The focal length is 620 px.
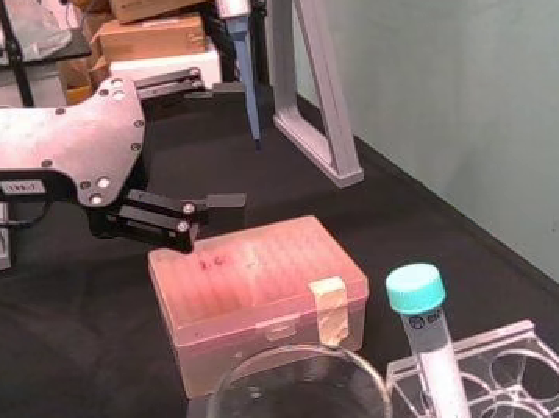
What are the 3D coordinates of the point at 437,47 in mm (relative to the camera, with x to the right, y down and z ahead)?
(276, -282, 1075)

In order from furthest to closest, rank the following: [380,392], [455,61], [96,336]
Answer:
[455,61] → [96,336] → [380,392]

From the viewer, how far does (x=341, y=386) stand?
15.0cm

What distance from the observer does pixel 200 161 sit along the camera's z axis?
2.017 ft

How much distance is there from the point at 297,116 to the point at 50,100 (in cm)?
71.0

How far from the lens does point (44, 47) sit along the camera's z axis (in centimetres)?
115.9

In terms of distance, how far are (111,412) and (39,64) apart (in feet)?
3.175

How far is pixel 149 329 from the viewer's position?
0.400 meters

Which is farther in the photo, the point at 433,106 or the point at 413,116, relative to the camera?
the point at 413,116

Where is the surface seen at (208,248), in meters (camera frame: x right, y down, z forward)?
(-0.045, 0.025, 0.386)

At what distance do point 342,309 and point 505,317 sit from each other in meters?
0.122

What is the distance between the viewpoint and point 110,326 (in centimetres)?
40.4

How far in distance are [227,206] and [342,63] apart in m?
1.191

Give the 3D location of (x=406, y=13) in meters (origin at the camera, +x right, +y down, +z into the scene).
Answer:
(0.234, -0.361, 1.133)

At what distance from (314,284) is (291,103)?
35.1cm

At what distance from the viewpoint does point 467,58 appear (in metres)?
1.007

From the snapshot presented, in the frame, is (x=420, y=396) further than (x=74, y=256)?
No

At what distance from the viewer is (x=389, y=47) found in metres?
1.214

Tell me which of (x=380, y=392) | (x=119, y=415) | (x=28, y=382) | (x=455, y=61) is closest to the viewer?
(x=380, y=392)

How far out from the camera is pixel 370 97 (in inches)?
52.66

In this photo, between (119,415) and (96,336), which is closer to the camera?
(119,415)

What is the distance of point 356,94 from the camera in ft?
4.582

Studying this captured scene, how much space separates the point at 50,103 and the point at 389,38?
0.675 m
